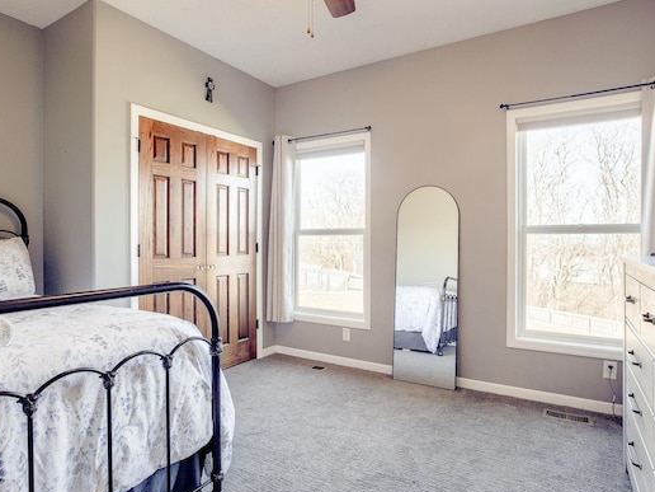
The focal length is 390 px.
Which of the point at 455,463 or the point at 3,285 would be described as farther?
the point at 3,285

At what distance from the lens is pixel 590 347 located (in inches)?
107

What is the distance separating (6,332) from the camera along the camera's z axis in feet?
4.26

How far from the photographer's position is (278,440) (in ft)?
7.53

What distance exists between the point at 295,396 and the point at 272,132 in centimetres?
264

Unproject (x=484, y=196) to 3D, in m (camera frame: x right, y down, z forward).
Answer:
(1.24, -0.39, 3.10)

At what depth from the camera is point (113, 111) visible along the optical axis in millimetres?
2800

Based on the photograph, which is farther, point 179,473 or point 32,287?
point 32,287

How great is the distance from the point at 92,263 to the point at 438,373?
2.72 meters

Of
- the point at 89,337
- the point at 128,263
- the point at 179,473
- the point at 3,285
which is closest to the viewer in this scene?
the point at 89,337

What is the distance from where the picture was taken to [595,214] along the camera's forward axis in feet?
9.22

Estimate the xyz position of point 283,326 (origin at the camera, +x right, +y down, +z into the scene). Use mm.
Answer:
(-459, 841, 4131)

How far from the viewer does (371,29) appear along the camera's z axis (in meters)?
3.06

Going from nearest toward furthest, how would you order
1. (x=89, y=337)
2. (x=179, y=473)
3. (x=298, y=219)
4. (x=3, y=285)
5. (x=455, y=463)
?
(x=89, y=337) → (x=179, y=473) → (x=455, y=463) → (x=3, y=285) → (x=298, y=219)

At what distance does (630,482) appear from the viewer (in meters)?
1.83

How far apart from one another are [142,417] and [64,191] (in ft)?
6.93

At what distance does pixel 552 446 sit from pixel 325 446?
4.25ft

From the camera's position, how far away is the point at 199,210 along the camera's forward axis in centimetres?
340

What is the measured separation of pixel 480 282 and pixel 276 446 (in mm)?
1945

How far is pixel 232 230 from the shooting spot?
3.74 metres

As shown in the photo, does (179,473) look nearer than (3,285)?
Yes

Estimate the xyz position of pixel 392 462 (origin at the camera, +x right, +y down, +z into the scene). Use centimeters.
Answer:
(35, 114, 207)

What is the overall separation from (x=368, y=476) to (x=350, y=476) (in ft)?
0.29
